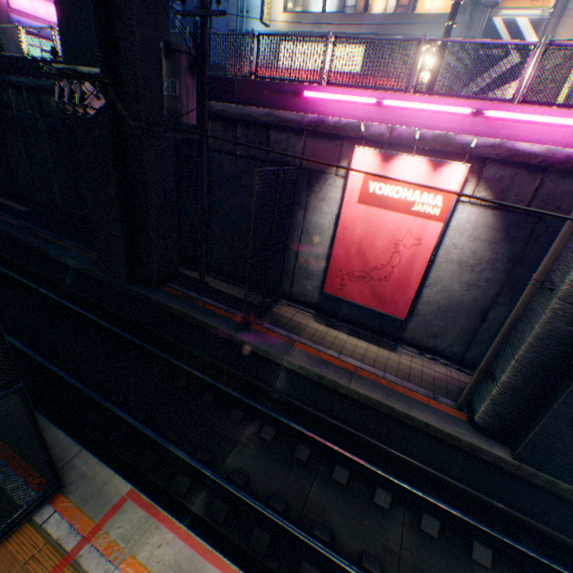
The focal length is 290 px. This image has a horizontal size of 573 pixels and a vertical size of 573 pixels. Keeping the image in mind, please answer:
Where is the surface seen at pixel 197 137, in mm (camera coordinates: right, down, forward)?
(-2575, -4309, 8281)

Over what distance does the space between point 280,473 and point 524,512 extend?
18.4ft

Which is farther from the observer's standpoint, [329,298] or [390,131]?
[329,298]

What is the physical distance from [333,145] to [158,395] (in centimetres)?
872

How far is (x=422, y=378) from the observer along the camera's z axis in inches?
332

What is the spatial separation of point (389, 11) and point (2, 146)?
78.9ft

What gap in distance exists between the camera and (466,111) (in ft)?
22.5

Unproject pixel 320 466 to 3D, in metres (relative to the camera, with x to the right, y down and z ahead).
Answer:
(0.82, 4.39, 6.97)

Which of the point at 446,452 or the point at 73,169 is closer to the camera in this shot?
the point at 446,452

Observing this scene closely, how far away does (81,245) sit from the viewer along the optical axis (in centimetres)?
1296

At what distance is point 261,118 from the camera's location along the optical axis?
8.75 metres

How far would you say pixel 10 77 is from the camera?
13148 mm

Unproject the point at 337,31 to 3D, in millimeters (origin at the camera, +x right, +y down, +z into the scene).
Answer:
(3302, -16337, 18375)

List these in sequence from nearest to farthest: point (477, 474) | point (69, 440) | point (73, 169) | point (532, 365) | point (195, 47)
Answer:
point (69, 440) < point (532, 365) < point (477, 474) < point (195, 47) < point (73, 169)

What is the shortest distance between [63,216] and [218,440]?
603 inches

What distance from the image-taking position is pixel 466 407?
7641 millimetres

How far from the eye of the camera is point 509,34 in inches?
591

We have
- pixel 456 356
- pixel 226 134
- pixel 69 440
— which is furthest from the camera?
pixel 226 134

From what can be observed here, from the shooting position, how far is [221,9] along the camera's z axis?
31.7 meters

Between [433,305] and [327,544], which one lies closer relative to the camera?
[327,544]

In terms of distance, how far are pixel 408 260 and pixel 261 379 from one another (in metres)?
5.56

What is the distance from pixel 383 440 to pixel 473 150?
7.58 metres

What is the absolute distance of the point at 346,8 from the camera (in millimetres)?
18594
